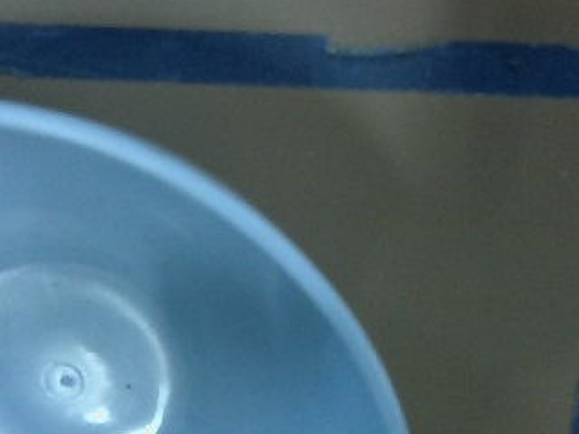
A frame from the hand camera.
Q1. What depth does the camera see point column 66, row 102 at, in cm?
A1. Roughly 16.9 cm.

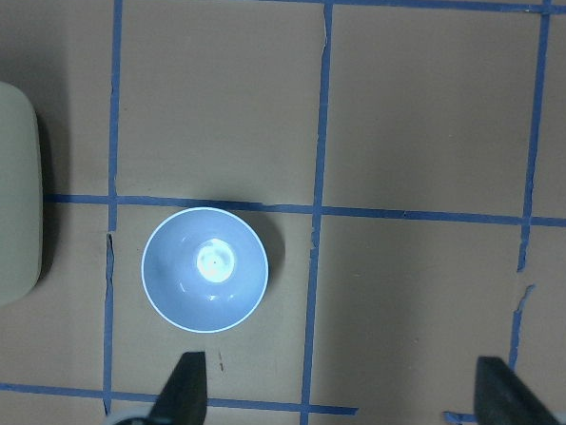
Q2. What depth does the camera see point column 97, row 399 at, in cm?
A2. Roughly 54.6 cm.

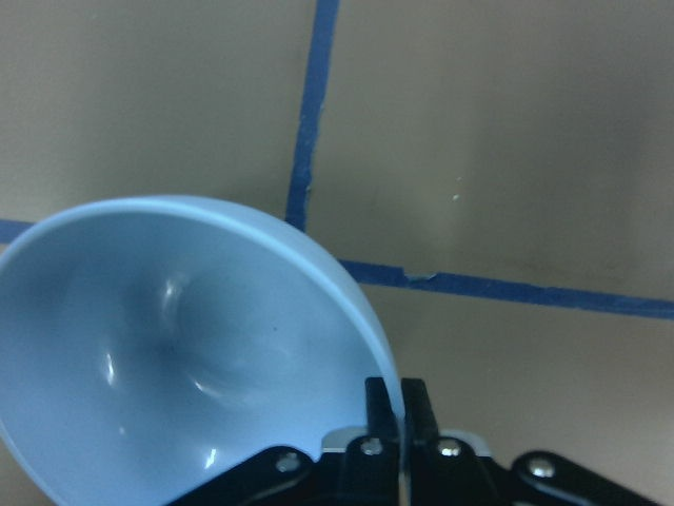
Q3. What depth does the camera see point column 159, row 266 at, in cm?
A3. Roughly 19.1 cm.

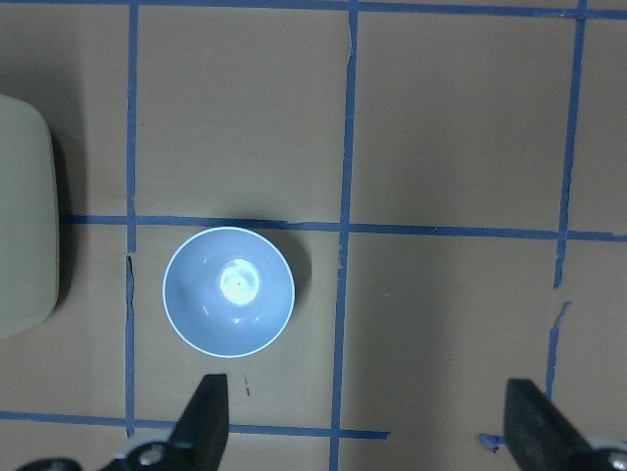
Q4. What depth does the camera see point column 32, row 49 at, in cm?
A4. Roughly 50.7 cm.

